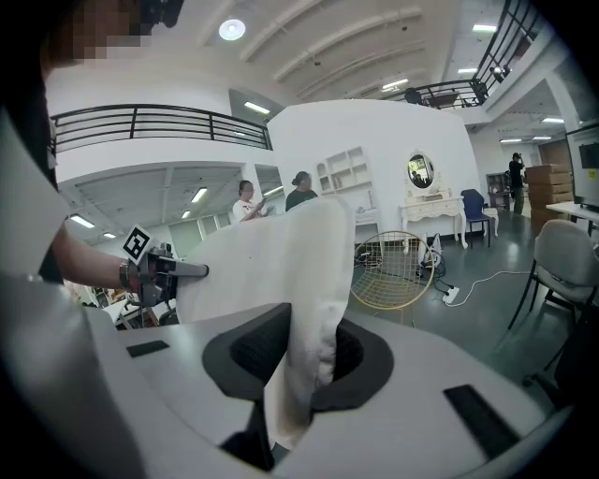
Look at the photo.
Tell me if point (328, 178) is nearer to the camera than 2 m.
No
What's the distance from my viewpoint to point (432, 248)? A rough figure will do.
About 1.3 m
distance from camera to point (306, 162)? A rough figure will do.
About 2.9 m
Which lies at the greater depth: point (399, 277) or point (234, 123)?
Point (234, 123)
So how far is point (306, 162) from point (320, 124)? A rough figure will do.
About 0.9 m
depth of point (255, 128)
A rough figure will do.
About 3.4 m
Check whether the distance from the camera to point (320, 124) exceeds 1 m.
Yes
